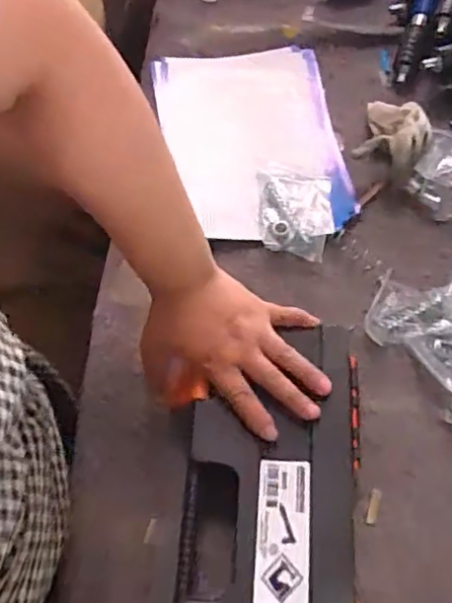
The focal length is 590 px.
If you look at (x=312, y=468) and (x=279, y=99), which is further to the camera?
(x=279, y=99)

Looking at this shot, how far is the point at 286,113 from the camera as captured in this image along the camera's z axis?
686 millimetres

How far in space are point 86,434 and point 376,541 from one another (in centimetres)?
26.7

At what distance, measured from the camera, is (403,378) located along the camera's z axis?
565mm

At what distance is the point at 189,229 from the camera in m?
0.47

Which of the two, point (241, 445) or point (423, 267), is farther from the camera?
point (423, 267)

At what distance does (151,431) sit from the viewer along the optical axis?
549 mm

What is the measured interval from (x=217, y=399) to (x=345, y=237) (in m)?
0.23

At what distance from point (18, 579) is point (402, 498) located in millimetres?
314

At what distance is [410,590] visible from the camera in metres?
0.50

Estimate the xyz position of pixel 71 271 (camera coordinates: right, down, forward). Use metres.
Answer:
(-0.202, -0.044, 0.810)

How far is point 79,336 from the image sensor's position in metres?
0.82

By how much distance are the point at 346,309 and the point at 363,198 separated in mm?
138

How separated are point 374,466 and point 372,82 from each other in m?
0.48

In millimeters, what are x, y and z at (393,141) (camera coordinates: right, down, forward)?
(186, -177, 618)

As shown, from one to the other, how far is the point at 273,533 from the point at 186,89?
52.2cm

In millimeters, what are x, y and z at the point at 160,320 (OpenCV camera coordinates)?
(-52, 13, 501)

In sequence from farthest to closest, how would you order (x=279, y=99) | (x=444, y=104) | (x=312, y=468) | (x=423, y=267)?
(x=444, y=104)
(x=279, y=99)
(x=423, y=267)
(x=312, y=468)

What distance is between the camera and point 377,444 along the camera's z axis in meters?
0.55

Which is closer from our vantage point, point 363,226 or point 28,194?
point 363,226

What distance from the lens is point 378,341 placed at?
0.57 metres

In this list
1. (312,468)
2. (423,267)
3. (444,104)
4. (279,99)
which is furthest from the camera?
(444,104)

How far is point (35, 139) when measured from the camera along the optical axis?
1.298 ft
